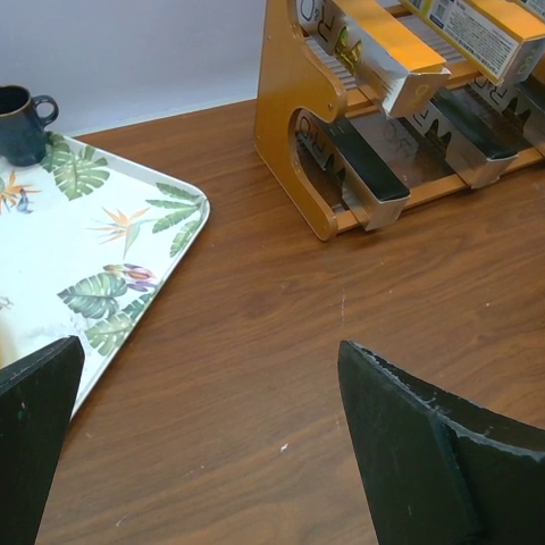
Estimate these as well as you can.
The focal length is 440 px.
Which border of the frame, left or right, lies nearest the leaf-patterned tray @ (65, 244)? -> left
To keep the leaf-patterned tray @ (65, 244) in view, which half of the photo should you cover, the right or left? -> right
